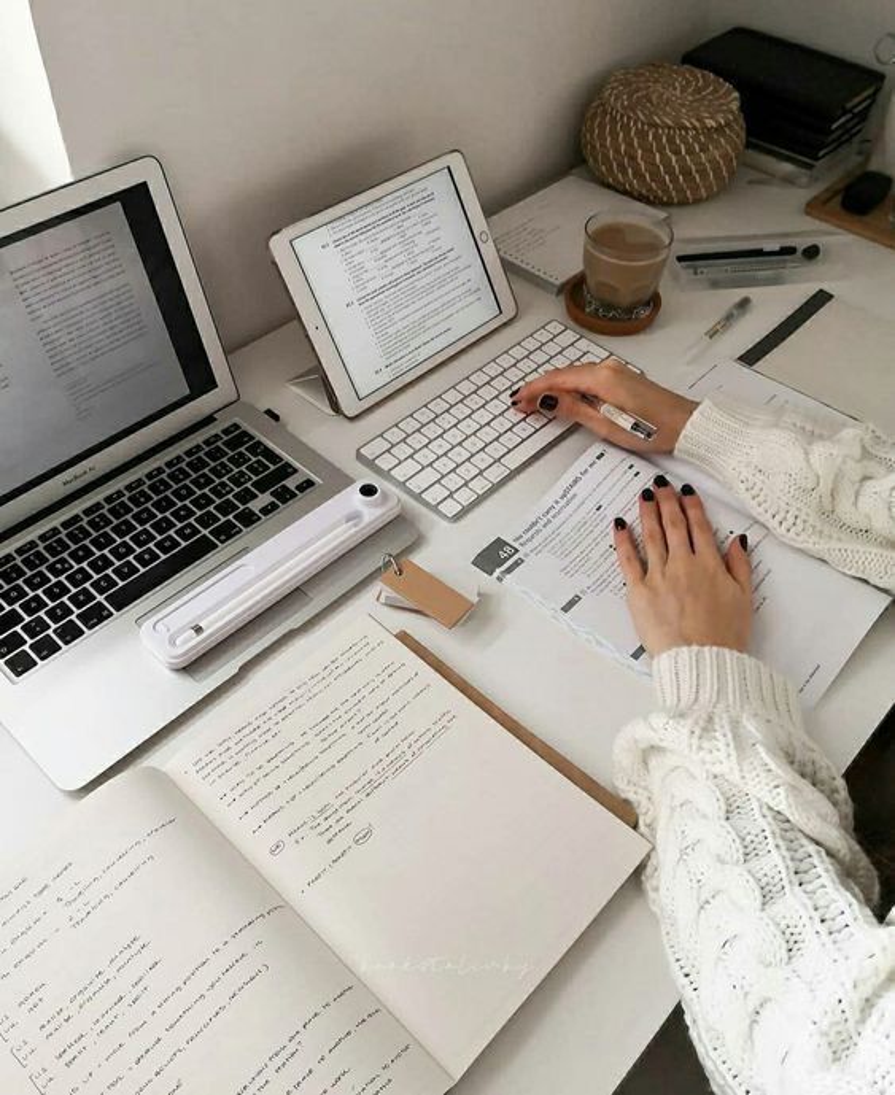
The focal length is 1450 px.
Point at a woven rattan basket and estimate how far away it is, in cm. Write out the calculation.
Pixel: (665, 134)
Opposite edges: (582, 132), (744, 135)
Apparent span = √((744 − 582)² + (135 − 132)²) = 162 px
Real span ≈ 17.9 cm
Depth = focal length × real span ÷ apparent span = 1450 × 17.9 ÷ 162 = 160.2 cm
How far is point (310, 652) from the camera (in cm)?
118.2
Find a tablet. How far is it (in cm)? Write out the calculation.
Pixel: (395, 280)
Opposite edges: (325, 379), (474, 188)
Apparent span = √((474 − 325)² + (379 − 188)²) = 242 px
Real span ≈ 23.0 cm
Depth = focal length × real span ÷ apparent span = 1450 × 23.0 ÷ 242 = 137.8 cm
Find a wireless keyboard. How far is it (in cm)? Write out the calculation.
Pixel: (476, 428)
Opposite edges: (402, 488), (587, 339)
Apparent span = √((587 − 402)² + (488 − 339)²) = 238 px
Real span ≈ 22.1 cm
Depth = focal length × real span ÷ apparent span = 1450 × 22.1 ÷ 238 = 134.6 cm
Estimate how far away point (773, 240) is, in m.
1.579
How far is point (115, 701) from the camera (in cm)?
114.1
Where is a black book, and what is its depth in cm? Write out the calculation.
Pixel: (787, 73)
Opposite edges: (687, 51), (875, 96)
Apparent span = √((875 − 687)² + (96 − 51)²) = 193 px
Real span ≈ 22.2 cm
Depth = focal length × real span ÷ apparent span = 1450 × 22.2 ÷ 193 = 166.8 cm
